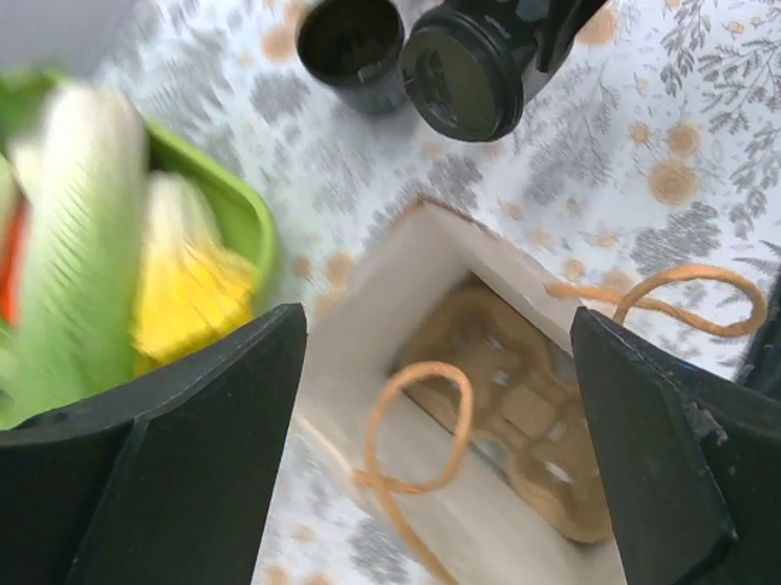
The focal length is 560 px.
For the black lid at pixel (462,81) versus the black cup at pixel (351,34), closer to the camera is the black lid.
